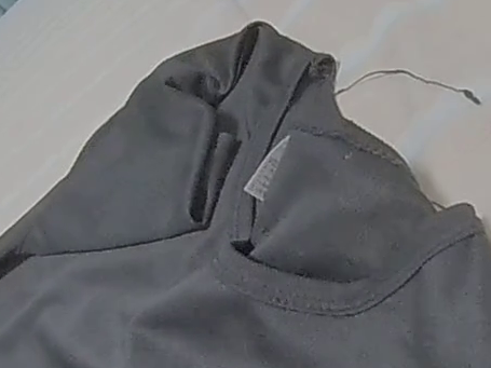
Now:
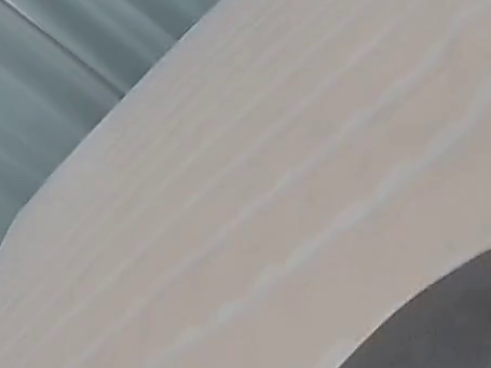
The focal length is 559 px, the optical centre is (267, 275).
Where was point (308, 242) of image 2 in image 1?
[75, 92]
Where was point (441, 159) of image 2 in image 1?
[139, 44]
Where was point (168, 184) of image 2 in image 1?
[18, 72]
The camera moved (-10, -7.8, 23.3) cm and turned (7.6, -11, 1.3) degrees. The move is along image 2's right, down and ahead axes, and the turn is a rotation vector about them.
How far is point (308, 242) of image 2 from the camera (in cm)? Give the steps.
In image 1: (75, 92)
Lens distortion: too large to triangulate
Depth by eye ~ 28.1 cm
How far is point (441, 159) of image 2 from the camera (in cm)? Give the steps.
In image 1: (139, 44)
Lens distortion: too large to triangulate
Depth by eye ~ 24.2 cm
